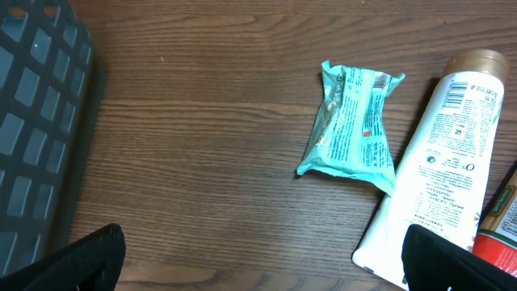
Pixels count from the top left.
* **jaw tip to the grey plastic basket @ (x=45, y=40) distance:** 0.222 m
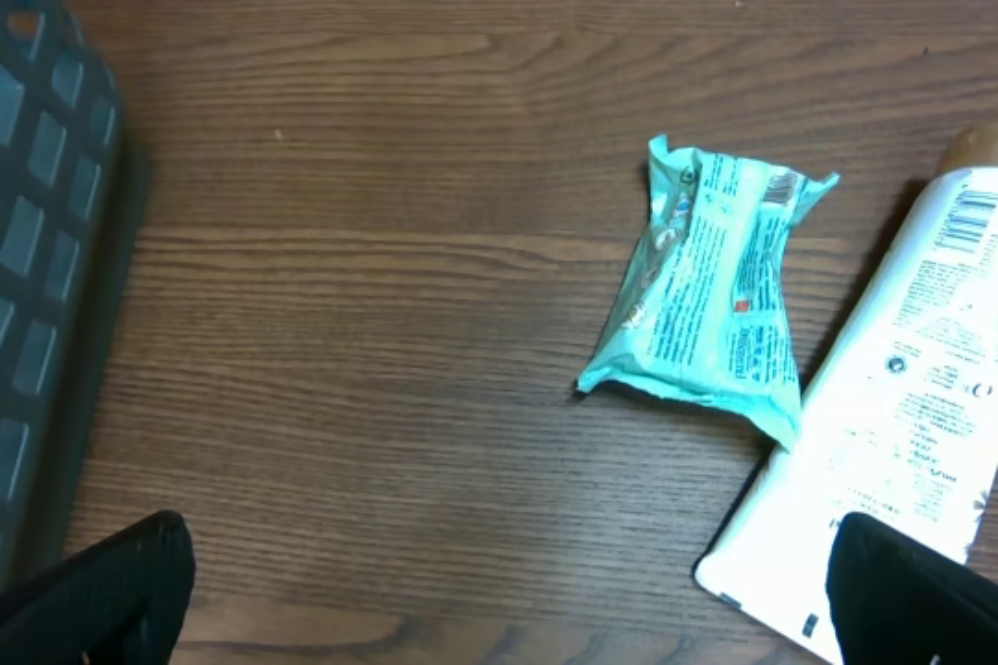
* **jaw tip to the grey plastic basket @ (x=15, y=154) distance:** 0.214 m
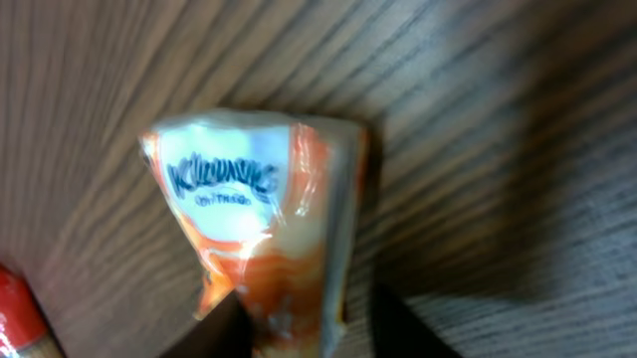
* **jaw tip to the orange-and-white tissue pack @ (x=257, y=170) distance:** 0.047 m
